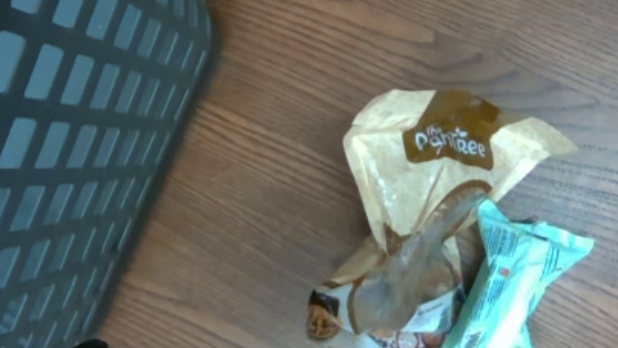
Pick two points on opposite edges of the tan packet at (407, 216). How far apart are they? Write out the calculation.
True span ≈ 18.6 cm
Endpoints: (322, 341), (487, 101)
Span in pixels = √((487 - 322)² + (341 - 101)²) = 291 px
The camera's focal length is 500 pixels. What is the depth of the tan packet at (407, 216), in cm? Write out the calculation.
Depth = focal length · true span / span in pixels = 500 · 18.6 / 291 = 32.0 cm
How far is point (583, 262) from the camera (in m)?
0.37
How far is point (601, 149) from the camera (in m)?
0.37
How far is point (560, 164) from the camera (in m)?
0.37
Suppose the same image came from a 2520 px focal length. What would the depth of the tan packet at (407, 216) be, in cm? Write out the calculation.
Depth = focal length · true span / span in pixels = 2520 · 18.6 / 291 = 161.1 cm
